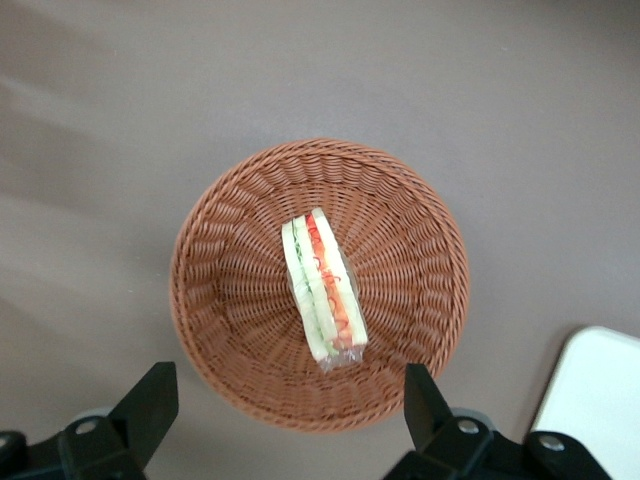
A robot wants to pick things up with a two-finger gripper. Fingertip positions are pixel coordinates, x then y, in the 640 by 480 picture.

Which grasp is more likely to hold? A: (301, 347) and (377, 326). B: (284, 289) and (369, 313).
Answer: A

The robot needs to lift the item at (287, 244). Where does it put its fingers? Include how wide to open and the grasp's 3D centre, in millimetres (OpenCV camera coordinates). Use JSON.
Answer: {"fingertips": [[287, 319], [367, 283]], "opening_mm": 76, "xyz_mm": [4, 49, 337]}

